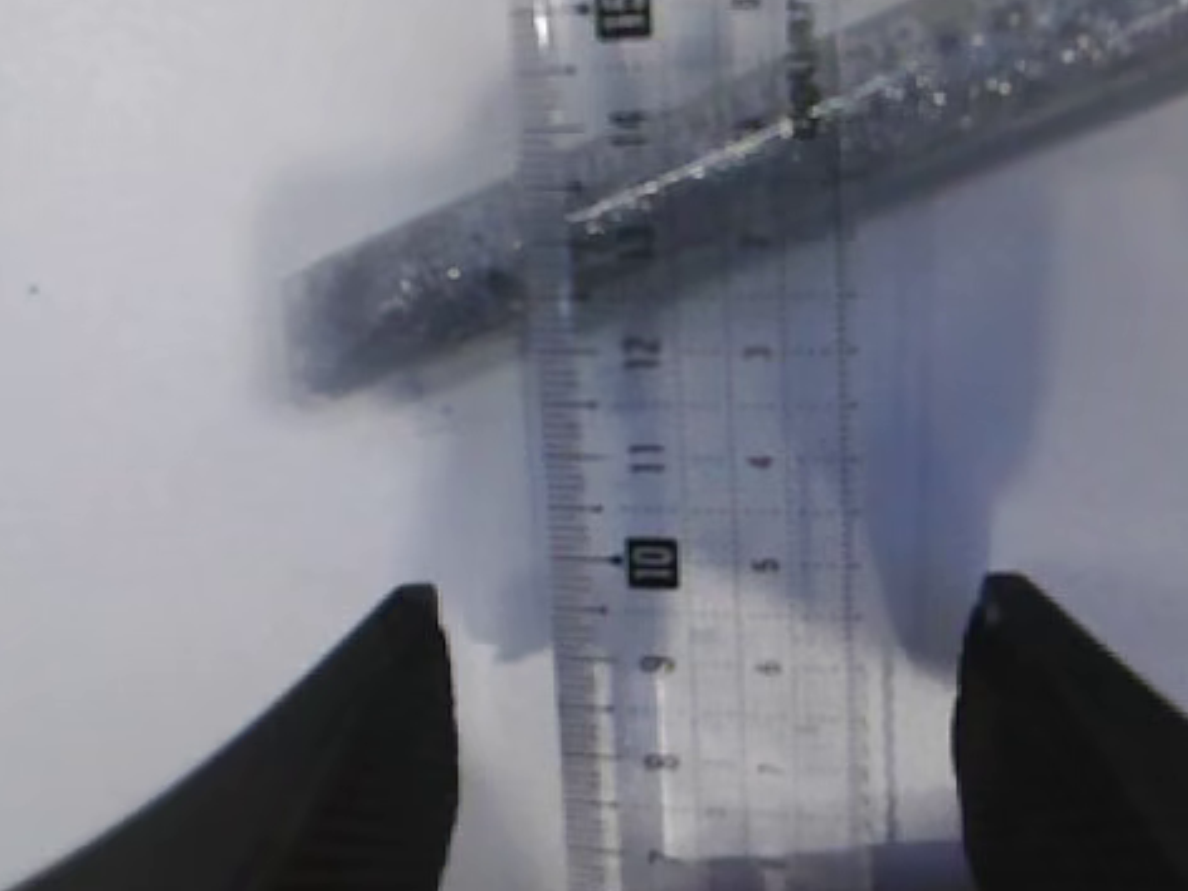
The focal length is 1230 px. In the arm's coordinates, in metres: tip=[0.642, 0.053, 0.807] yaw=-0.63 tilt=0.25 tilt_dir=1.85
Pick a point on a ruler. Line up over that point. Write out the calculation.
Ruler: pixel (693, 454)
Going straight down, the gripper lands at: (698, 614)
Gap right in the picture ≈ 0.000 m
Gap up in the picture ≈ 0.019 m
Picture right, in the arm's axes = (cos(yaw), sin(yaw)) = (cos(-0.63), sin(-0.63)) = (0.808, -0.589)
Picture up, in the arm's axes = (-sin(yaw), cos(yaw)) = (0.589, 0.808)
Move = gap right × picture right + gap up × picture up = 0.000 × (0.808, -0.589) + 0.019 × (0.589, 0.808) = (0.011, 0.015) m
New position = tip + move = (0.642, 0.053) + (0.011, 0.015) = (0.653, 0.068) m
Distance to move = √(0.011² + 0.015²) = 0.019 m
Lined up before the move (within 0.02 m)? 0.019 < 0.02, so yes
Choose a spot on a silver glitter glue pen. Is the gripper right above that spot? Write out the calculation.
Silver glitter glue pen: pixel (957, 51)
Going straight down, the gripper lands at: (698, 614)
Gap right in the picture ≈ 0.021 m
Gap up in the picture ≈ 0.054 m
Picture right, in the arm's axes = (cos(yaw), sin(yaw)) = (cos(-0.63), sin(-0.63)) = (0.808, -0.589)
Picture up, in the arm's axes = (-sin(yaw), cos(yaw)) = (0.589, 0.808)
Move = gap right × picture right + gap up × picture up = 0.021 × (0.808, -0.589) + 0.054 × (0.589, 0.808) = (0.049, 0.031) m
New position = tip + move = (0.642, 0.053) + (0.049, 0.031) = (0.691, 0.084) m
Distance to move = √(0.049² + 0.031²) = 0.058 m
Lined up (within 0.02 m)? 0.058 ≥ 0.02, so no
